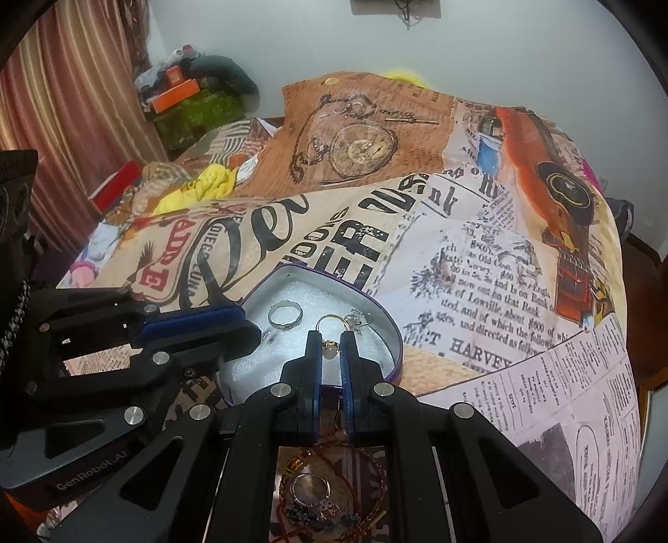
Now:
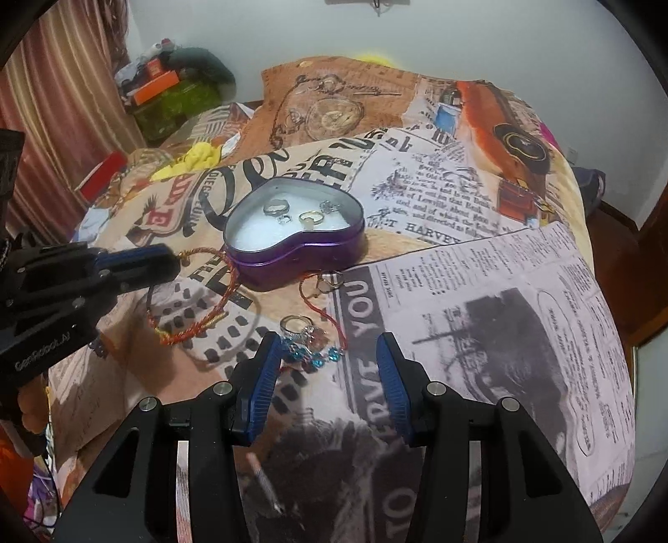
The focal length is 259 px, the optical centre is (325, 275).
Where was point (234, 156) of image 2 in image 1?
[250, 184]
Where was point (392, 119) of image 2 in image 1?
[431, 157]
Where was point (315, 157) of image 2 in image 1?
[340, 221]
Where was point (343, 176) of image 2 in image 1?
[376, 254]
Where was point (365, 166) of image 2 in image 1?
[405, 240]
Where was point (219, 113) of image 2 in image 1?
[239, 128]
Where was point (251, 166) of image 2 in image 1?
[261, 219]
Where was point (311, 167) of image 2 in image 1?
[335, 238]
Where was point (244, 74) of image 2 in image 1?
[268, 86]
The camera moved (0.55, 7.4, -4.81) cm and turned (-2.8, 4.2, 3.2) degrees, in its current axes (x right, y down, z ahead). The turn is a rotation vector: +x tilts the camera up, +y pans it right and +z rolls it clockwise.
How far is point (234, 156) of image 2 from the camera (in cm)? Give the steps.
Match in image 1: (250, 184)
Lens distortion: too large to triangulate
Depth ≈ 53.6 cm
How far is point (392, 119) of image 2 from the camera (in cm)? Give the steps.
Match in image 1: (431, 157)
Lens distortion: too large to triangulate
Depth ≈ 38.5 cm
